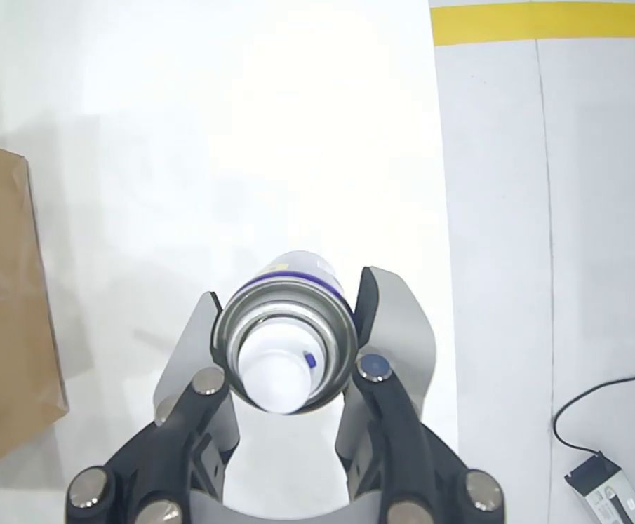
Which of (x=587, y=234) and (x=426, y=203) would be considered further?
(x=587, y=234)

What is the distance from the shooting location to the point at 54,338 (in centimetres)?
28.8

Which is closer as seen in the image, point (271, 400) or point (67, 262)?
point (271, 400)

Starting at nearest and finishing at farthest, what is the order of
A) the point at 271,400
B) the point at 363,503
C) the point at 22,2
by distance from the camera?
the point at 363,503
the point at 271,400
the point at 22,2

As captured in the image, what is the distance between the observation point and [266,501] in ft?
0.97

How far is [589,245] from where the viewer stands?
916 millimetres

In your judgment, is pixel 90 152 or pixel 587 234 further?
pixel 587 234

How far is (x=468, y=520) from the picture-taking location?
0.200 ft

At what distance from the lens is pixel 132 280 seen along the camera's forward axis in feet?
0.93

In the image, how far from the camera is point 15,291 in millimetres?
247

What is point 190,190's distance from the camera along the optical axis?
280mm

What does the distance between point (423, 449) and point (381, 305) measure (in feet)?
0.14

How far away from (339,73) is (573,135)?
94.1 cm

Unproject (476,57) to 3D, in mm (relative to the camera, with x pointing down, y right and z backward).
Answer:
(-541, 418, -905)

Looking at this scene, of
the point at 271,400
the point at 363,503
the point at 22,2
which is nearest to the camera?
the point at 363,503

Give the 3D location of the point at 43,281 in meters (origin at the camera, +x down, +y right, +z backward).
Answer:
(0.018, -0.243, -0.279)

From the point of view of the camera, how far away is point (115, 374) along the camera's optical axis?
0.29m

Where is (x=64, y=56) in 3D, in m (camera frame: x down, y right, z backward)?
(-0.176, -0.217, -0.270)

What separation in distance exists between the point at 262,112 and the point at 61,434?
344 mm

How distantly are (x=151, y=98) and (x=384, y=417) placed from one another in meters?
0.30

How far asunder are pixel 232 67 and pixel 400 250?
204 mm

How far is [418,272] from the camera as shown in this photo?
0.935 ft
